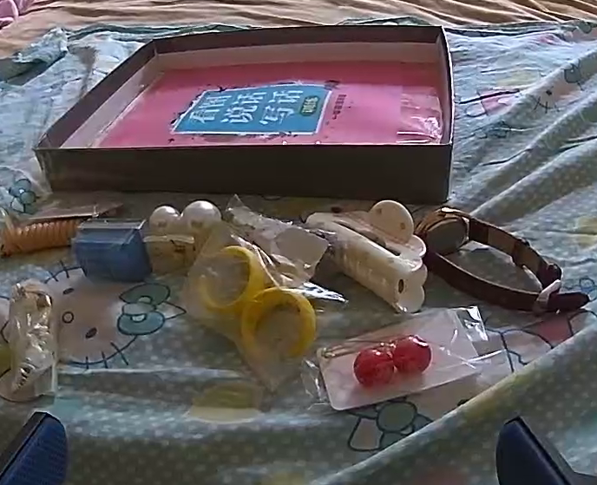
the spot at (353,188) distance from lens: 331mm
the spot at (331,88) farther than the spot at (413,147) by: 147mm
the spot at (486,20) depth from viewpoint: 555mm
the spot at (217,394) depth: 234mm
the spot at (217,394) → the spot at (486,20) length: 526mm
